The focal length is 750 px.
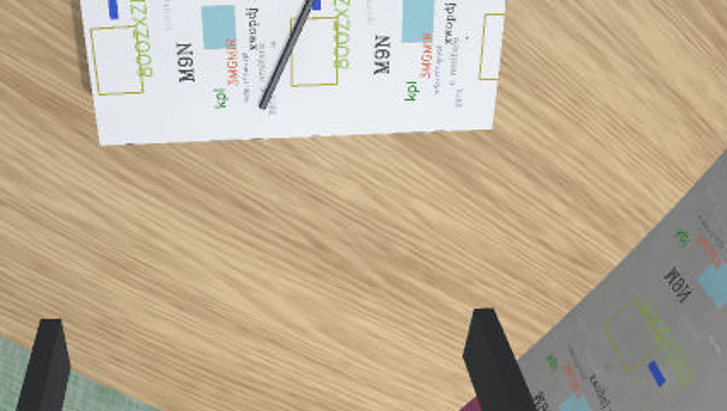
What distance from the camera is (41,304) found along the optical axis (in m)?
0.421

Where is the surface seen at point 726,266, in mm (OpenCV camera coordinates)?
(346, 63, 656)

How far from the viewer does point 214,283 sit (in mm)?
430

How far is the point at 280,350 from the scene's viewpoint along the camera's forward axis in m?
0.467

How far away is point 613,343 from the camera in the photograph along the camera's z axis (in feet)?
2.394

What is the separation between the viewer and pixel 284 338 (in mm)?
461

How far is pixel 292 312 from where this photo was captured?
0.450 meters

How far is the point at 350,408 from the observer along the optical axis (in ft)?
1.666

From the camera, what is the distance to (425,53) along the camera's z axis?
33.0 cm

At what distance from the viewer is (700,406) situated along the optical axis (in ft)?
1.999
